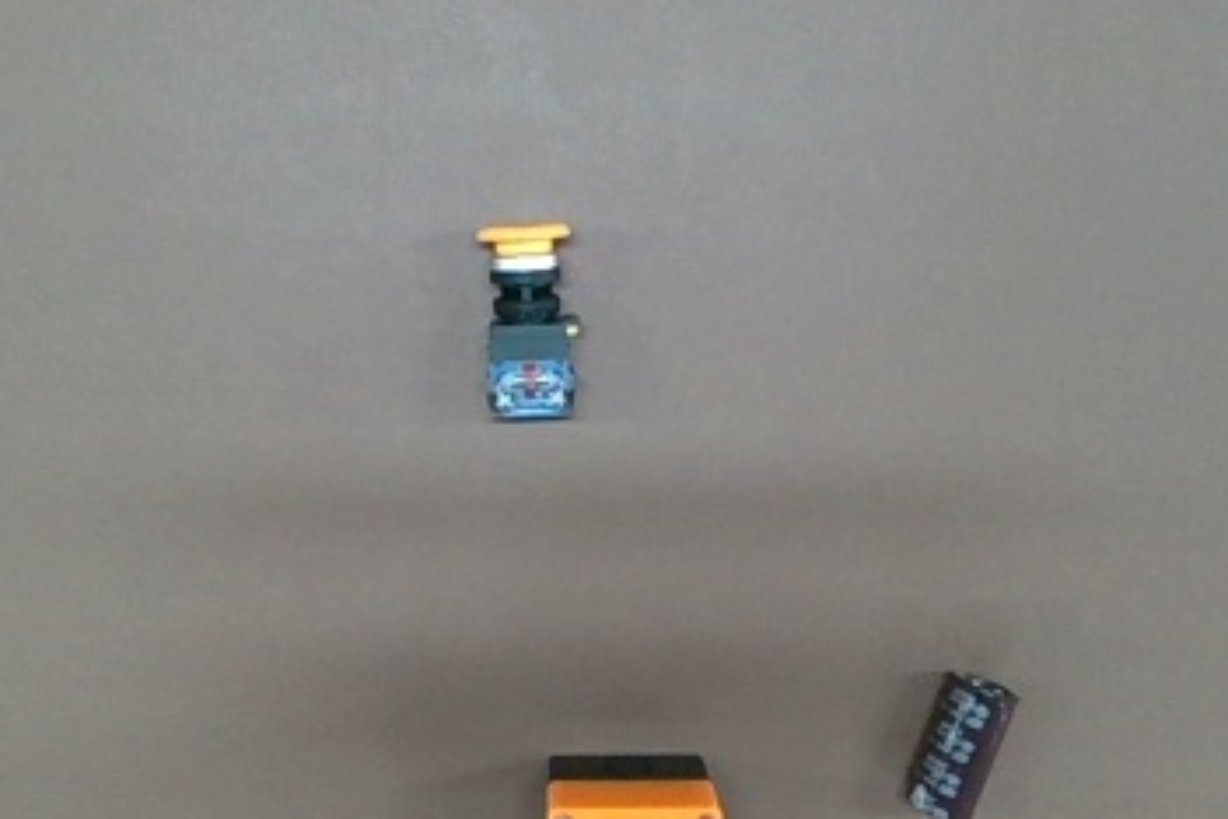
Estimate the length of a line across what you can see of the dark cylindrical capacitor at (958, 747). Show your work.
Physical span: about 6.3 cm
Edges: (933, 813), (984, 679)
Span in the image = sqrt((984 - 933)^2 + (813 - 679)^2) = 143 px
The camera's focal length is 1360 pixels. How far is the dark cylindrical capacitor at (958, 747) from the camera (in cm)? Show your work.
Depth = focal length * physical span / span in the image = 1360 * 6.3 / 143 = 59.9 cm
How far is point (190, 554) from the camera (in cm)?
60.2
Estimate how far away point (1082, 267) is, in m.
0.580
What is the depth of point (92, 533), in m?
0.600
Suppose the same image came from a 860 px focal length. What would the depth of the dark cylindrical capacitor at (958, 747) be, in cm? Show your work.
Depth = focal length * physical span / span in the image = 860 * 6.3 / 143 = 37.9 cm
